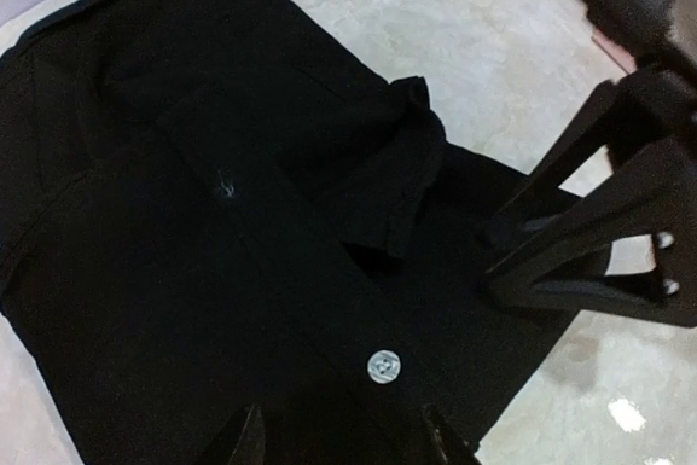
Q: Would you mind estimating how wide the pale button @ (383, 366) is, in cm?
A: About 1.1 cm across.
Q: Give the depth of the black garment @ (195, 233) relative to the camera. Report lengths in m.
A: Maybe 0.157 m.
